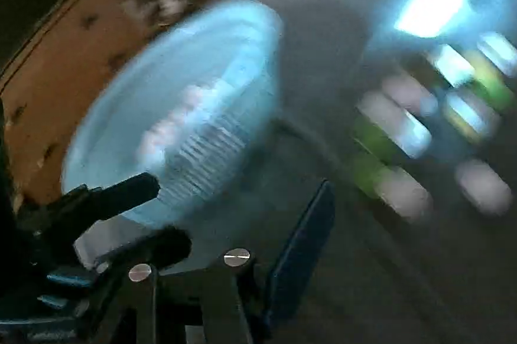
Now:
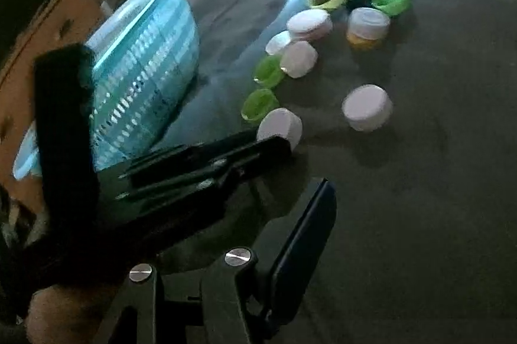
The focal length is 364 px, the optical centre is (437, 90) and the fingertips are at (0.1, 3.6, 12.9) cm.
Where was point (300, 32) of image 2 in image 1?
[397, 100]
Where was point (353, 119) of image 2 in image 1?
[479, 204]
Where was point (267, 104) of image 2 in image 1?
[379, 171]
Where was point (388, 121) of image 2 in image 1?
[508, 207]
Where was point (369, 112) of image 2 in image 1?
[495, 201]
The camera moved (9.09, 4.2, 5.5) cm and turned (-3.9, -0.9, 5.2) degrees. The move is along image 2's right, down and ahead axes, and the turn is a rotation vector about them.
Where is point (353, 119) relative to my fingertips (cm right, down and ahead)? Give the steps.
In image 1: (479, 204)
Lens distortion: small
Corrected for the turn = (479, 204) rotated by (3.9, 0.9, -5.2) degrees = (493, 173)
Disparity in x = 493 - 353 = 140 px
Pixels from centre = 493 - 437 = 56 px
Depth = (focal length * move right - pixels from centre * move ahead) / disparity = (364 * 9.09 - 56 * 5.5) / 140 = (3308.76 - 308) / 140 = 3000.76 / 140 = 21.4 cm
Right of the camera ~ -5.1 cm
Down from the camera ~ 1.7 cm
Offset = (right, down, depth) - fingertips = (-5.1, 1.7, 21.4) - (0.1, 3.6, 12.9) = (-5.2, -1.9, 8.5) cm
Between the fingers? no
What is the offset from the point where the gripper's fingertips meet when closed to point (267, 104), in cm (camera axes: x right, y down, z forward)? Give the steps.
In image 1: (379, 171)
Lens distortion: too large to triangulate
Estimated depth ~ 25.4 cm
Right of the camera ~ -12.8 cm
Down from the camera ~ 1.1 cm
Offset = (right, down, depth) - fingertips = (-12.8, 1.1, 25.4) - (0.1, 3.6, 12.9) = (-12.9, -2.5, 12.5) cm
Between the fingers? no
